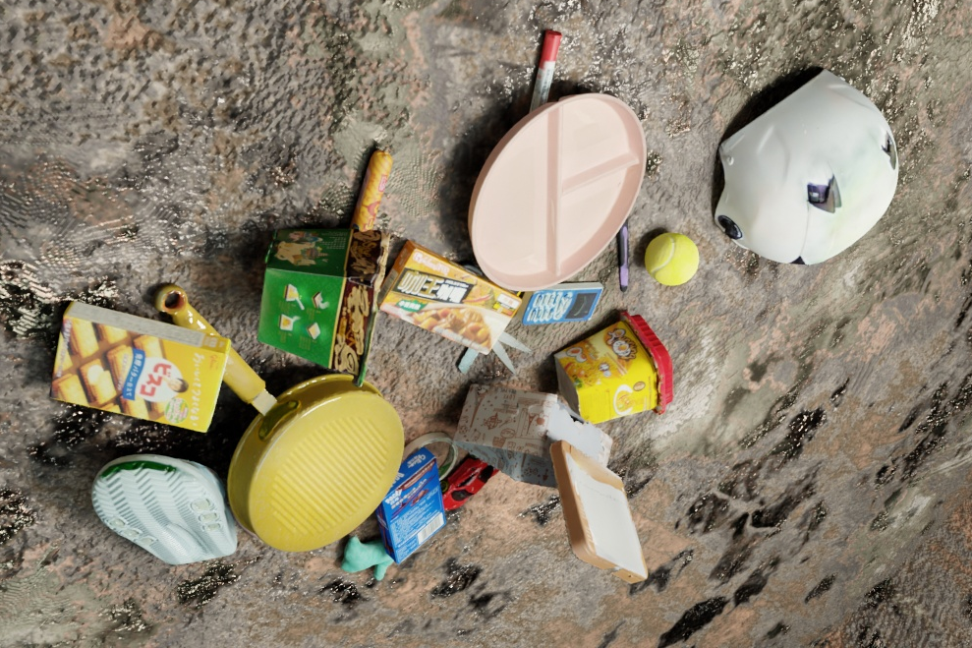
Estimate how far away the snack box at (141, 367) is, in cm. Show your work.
Opposite edges: (57, 348), (220, 387)
Actual size ≈ 14.8 cm
Apparent size = √((220 − 57)² + (387 − 348)²) = 168 px
Focal length ≈ 900 px
Distance from the camera = focal length × actual size ÷ apparent size = 900 × 14.8 ÷ 168 = 79.3 cm
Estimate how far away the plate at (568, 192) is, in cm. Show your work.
Opposite edges: (561, 98), (561, 282)
Actual size ≈ 19.4 cm
Apparent size = 282 − 98 = 184 px
Distance from the camera = focal length × actual size ÷ apparent size = 900 × 19.4 ÷ 184 = 94.9 cm
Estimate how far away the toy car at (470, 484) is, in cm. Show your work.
Opposite edges: (443, 507), (488, 464)
Actual size ≈ 8.2 cm
Apparent size = √((488 − 443)² + (507 − 464)²) = 62 px
Distance from the camera = focal length × actual size ÷ apparent size = 900 × 8.2 ÷ 62 = 119.0 cm
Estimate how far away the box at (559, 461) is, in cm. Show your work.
Opposite edges: (463, 405), (646, 572)
Actual size ≈ 29.3 cm
Apparent size = √((646 − 463)² + (572 − 405)²) = 248 px
Distance from the camera = focal length × actual size ÷ apparent size = 900 × 29.3 ÷ 248 = 106.3 cm
